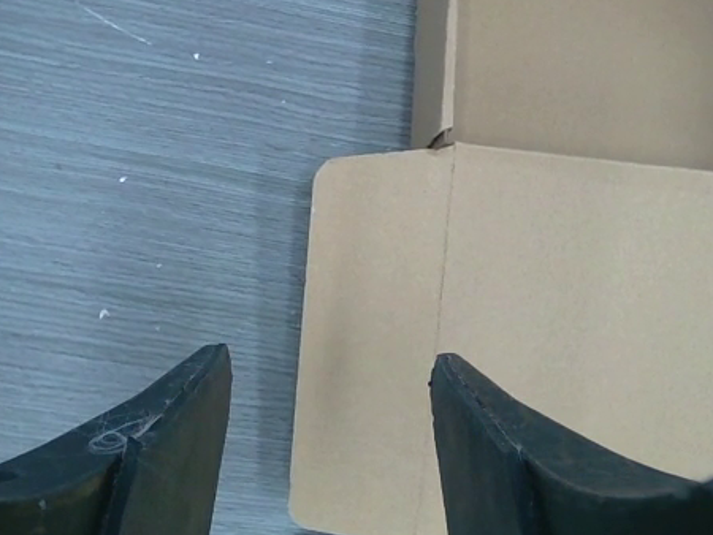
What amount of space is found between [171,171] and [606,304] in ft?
0.693

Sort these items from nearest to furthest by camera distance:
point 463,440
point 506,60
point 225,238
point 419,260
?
point 463,440 → point 419,260 → point 225,238 → point 506,60

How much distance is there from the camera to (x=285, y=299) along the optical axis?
0.302m

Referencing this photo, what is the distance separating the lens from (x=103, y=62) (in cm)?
30.3

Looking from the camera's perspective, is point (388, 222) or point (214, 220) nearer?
point (388, 222)

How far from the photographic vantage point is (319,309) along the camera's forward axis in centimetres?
27.4

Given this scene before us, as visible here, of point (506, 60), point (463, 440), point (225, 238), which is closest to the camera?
point (463, 440)

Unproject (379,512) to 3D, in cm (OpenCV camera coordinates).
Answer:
(1.0, 10.8, 27.0)

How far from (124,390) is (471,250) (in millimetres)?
170

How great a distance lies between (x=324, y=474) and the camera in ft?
0.888

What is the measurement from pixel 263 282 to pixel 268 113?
0.086 metres

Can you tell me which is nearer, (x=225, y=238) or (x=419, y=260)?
(x=419, y=260)

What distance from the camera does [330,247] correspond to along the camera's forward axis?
10.78 inches

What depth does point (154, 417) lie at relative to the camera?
97mm

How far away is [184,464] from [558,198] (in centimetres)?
21.9

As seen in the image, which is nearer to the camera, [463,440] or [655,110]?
[463,440]

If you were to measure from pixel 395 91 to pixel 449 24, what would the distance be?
57 millimetres

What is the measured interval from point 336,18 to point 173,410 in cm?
27.4

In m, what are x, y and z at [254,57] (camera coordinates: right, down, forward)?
(-0.052, -0.107, 0.316)

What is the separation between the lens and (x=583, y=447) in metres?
0.088

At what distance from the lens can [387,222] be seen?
270mm

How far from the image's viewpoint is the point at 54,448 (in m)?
0.084

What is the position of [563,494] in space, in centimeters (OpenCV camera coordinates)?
(2.2, 2.4, 6.5)
